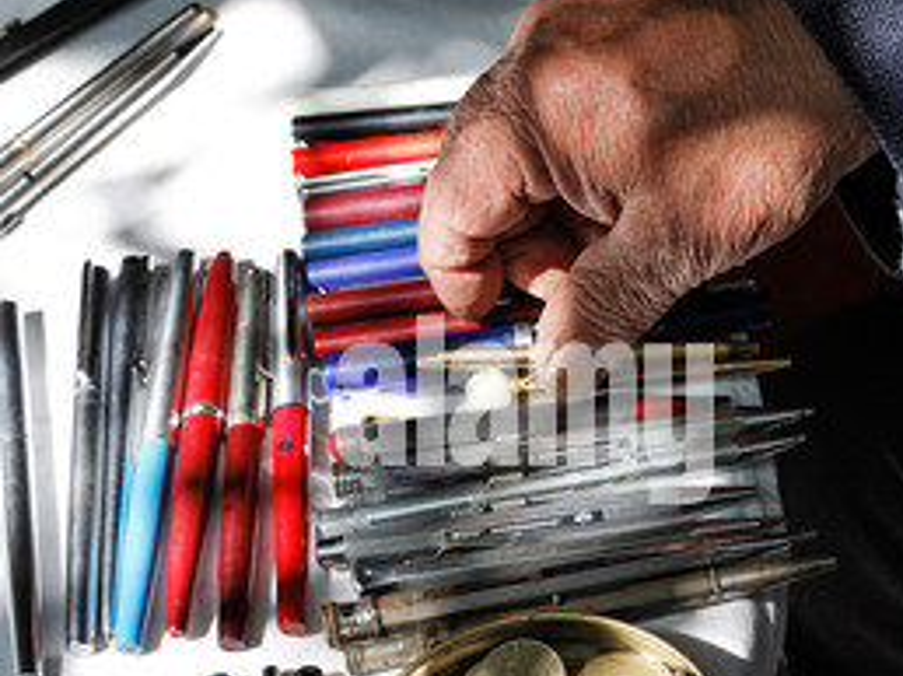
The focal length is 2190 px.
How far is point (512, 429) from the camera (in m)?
0.64
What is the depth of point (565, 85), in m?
0.62
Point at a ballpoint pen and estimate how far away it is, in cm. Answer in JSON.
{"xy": [579, 600], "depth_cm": 61.7}
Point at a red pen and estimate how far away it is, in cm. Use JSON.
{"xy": [243, 457], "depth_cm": 64.9}
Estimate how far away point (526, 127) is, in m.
0.62
